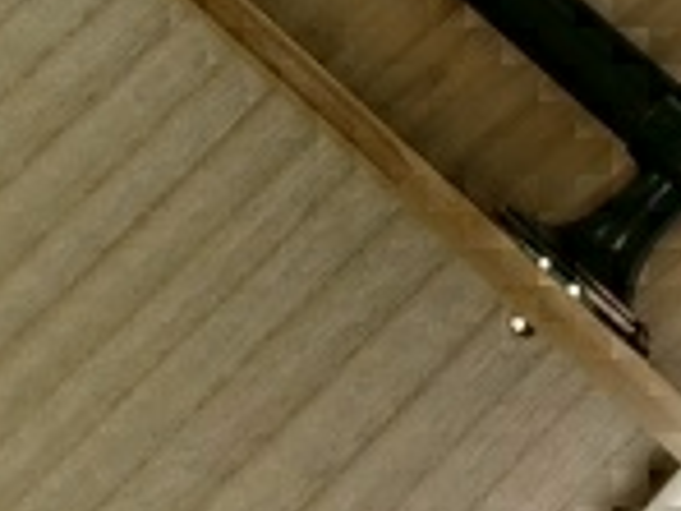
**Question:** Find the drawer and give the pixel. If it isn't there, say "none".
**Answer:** column 80, row 421

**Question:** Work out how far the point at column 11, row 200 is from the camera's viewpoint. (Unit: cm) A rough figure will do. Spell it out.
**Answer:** Forty-eight centimetres.

